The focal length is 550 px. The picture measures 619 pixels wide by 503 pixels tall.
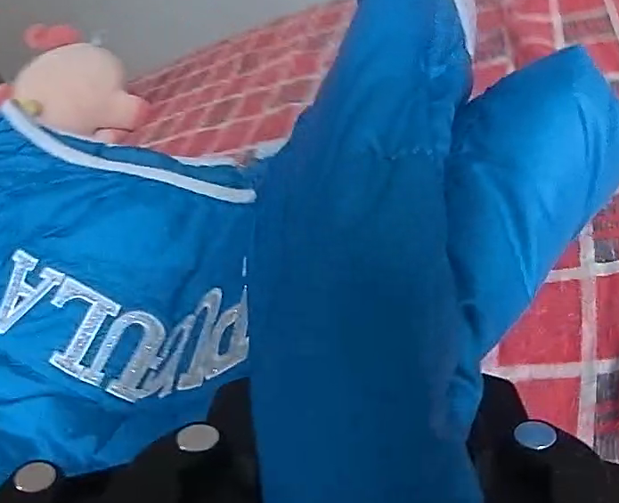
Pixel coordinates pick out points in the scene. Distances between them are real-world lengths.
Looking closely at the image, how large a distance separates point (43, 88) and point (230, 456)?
656 mm

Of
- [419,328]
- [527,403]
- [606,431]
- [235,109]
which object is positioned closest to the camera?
[419,328]

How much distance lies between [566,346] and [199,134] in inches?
16.85

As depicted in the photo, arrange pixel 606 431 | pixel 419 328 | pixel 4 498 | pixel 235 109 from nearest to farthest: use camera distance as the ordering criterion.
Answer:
pixel 4 498 < pixel 419 328 < pixel 606 431 < pixel 235 109

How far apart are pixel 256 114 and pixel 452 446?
47.4 cm

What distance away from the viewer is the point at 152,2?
3.920 feet

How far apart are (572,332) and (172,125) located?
0.505 metres

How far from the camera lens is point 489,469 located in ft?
0.248

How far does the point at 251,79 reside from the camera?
1.896 ft

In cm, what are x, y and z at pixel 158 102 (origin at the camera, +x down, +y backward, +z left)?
(-19.4, -69.2, 20.5)

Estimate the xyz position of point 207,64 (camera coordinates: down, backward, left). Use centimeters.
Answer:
(-24.7, -69.4, 14.1)

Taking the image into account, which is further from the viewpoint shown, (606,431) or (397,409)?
(606,431)

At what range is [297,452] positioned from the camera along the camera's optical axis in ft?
0.263

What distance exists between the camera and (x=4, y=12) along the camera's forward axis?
1.393 meters

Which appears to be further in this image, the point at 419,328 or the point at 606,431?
the point at 606,431

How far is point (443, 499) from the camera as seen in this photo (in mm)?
69

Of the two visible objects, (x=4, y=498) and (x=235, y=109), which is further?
(x=235, y=109)

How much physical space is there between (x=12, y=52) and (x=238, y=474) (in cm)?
187.6

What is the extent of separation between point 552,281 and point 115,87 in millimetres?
586

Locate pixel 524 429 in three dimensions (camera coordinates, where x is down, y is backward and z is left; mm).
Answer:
(28, -77, -32)

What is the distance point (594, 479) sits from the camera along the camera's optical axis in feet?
0.210

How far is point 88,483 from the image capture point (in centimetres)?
7.6

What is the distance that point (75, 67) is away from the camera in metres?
0.619
